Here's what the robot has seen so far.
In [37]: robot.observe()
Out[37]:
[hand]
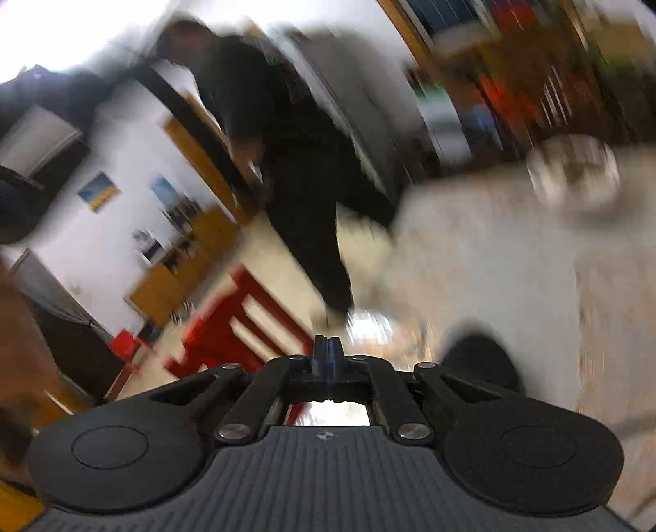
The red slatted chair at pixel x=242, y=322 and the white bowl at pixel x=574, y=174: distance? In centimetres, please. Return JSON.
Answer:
{"estimate_cm": 79}
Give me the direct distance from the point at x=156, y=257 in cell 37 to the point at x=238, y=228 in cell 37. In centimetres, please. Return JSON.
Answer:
{"estimate_cm": 115}
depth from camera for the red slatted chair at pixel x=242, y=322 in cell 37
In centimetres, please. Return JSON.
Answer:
{"estimate_cm": 78}
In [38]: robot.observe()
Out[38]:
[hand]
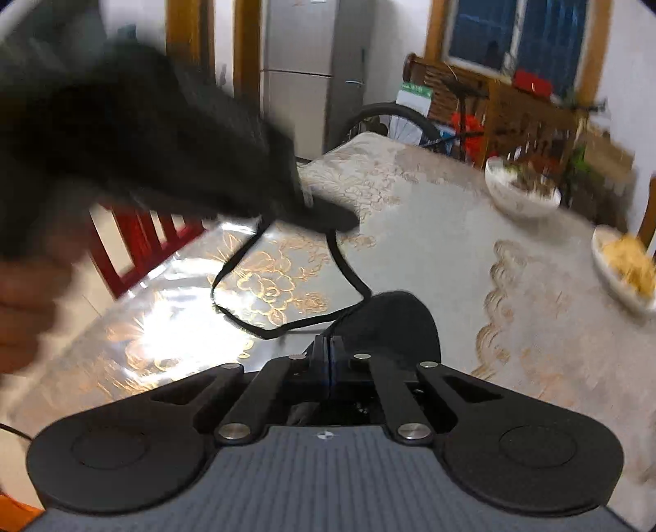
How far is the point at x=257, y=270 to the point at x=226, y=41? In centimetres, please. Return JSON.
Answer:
{"estimate_cm": 316}
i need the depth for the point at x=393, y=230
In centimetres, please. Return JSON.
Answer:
{"estimate_cm": 38}
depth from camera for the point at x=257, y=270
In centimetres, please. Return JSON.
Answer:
{"estimate_cm": 31}
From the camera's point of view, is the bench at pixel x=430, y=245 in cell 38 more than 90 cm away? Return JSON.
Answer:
{"estimate": false}
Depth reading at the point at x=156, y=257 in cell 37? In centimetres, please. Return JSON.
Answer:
{"estimate_cm": 329}
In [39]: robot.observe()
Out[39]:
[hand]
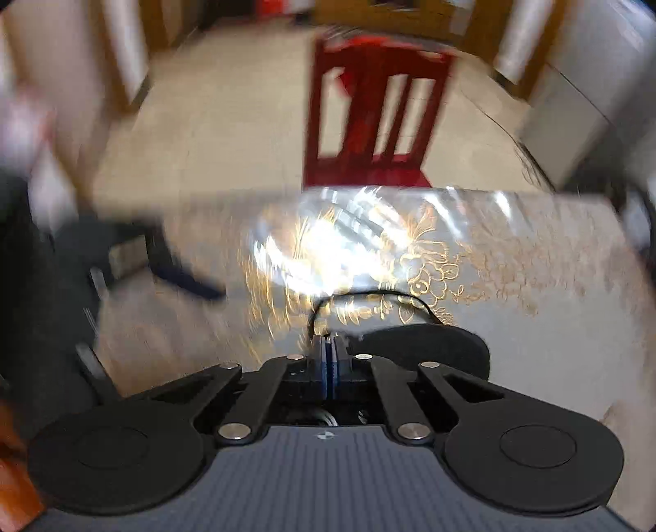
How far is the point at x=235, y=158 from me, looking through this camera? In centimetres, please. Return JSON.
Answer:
{"estimate_cm": 137}
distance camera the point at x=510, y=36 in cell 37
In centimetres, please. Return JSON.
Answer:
{"estimate_cm": 120}
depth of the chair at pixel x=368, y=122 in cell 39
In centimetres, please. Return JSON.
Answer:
{"estimate_cm": 72}
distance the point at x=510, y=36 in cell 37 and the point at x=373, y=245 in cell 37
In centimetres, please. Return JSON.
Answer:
{"estimate_cm": 169}
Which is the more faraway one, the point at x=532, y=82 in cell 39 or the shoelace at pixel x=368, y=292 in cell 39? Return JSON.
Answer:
{"estimate": "point at x=532, y=82 in cell 39"}
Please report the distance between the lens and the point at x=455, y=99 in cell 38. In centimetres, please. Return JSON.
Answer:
{"estimate_cm": 169}
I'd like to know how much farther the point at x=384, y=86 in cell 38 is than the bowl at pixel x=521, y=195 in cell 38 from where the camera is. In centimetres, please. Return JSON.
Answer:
{"estimate_cm": 156}
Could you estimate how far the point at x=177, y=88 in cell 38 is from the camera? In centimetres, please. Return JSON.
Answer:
{"estimate_cm": 7}
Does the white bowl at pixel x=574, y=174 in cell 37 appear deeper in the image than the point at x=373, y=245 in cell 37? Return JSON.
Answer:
{"estimate": false}
